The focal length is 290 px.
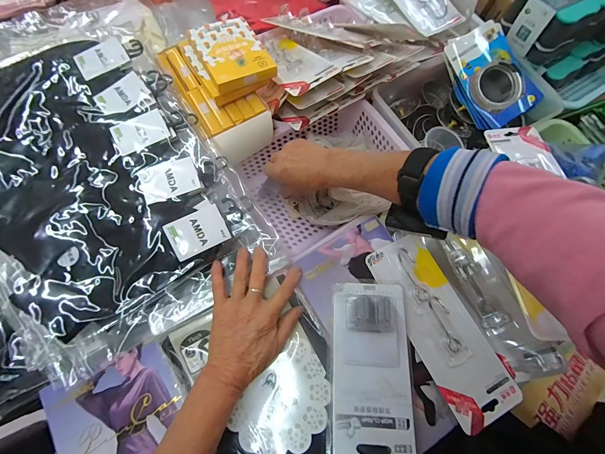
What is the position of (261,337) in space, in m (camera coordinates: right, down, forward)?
(-0.047, 0.126, 0.331)

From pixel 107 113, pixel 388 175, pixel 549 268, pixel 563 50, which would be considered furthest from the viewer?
pixel 563 50

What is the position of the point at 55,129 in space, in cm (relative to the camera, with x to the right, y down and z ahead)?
(-32.4, -12.8, 38.1)

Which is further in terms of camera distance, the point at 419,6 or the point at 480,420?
the point at 419,6

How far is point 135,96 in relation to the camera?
424mm

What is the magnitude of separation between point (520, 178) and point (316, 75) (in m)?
0.35

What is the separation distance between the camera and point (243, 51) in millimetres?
448

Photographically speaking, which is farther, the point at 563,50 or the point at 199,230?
the point at 563,50

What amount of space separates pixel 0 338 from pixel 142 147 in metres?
0.29

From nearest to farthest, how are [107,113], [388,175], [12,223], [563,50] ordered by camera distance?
[388,175]
[12,223]
[107,113]
[563,50]

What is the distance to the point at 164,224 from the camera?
36.5 centimetres

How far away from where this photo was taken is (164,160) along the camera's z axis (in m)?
0.39

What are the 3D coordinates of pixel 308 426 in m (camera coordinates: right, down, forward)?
(0.007, 0.227, 0.330)

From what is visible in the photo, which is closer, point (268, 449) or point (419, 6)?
point (268, 449)

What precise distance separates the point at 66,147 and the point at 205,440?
15.37 inches

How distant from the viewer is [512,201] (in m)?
0.22

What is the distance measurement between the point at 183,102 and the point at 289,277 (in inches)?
12.88

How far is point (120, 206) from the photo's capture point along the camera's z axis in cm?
36.4

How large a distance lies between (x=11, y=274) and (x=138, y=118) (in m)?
0.24

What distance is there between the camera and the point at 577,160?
494mm

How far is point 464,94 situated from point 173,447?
0.69 metres

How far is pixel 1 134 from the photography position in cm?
37.0

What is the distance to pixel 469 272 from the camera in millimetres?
404
